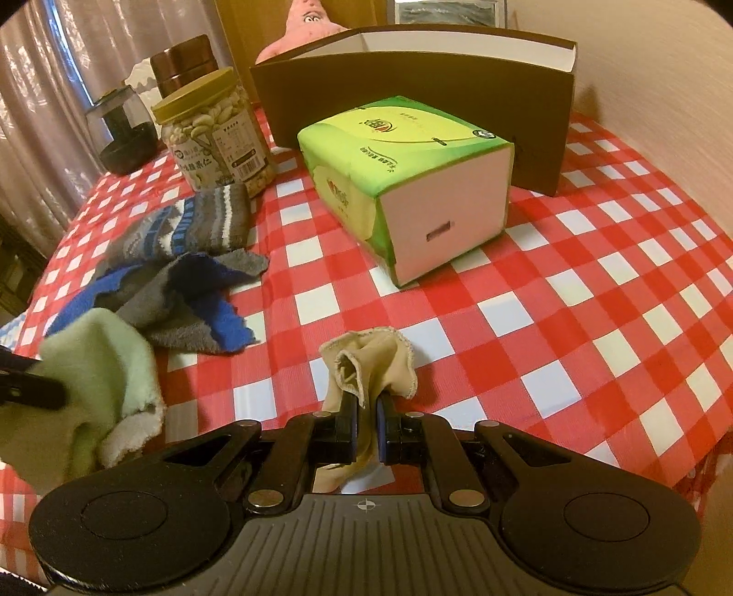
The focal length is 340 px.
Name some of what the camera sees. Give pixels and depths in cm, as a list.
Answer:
- green tissue pack (402,183): 16.3 cm

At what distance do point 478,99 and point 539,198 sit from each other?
102 millimetres

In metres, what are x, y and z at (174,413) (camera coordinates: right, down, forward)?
(-0.129, 0.065, 0.199)

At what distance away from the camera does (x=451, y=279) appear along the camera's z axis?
0.735 feet

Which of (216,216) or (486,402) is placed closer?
(486,402)

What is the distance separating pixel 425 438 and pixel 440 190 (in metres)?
0.142

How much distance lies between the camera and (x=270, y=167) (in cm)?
33.9

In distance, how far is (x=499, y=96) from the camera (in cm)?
21.5

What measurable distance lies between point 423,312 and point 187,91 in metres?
0.292

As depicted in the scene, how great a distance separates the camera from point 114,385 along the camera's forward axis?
0.573ft

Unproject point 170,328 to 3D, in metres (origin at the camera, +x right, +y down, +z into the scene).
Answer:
(-0.141, 0.009, 0.220)

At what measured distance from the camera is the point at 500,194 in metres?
0.203

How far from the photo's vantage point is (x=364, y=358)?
140mm

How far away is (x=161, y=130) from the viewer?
26.5 centimetres

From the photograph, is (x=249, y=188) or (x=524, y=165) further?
(x=249, y=188)

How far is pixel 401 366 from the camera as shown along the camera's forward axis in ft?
0.475

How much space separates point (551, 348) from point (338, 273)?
0.152 metres

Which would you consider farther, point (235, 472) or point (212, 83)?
point (212, 83)
